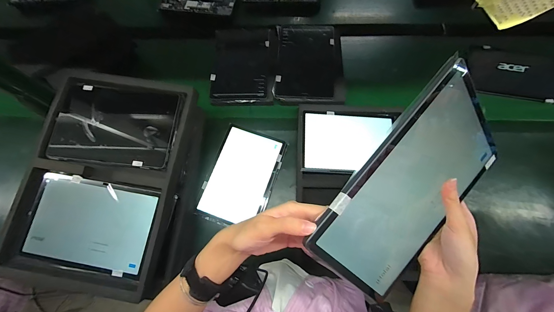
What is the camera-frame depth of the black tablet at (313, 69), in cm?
74.2
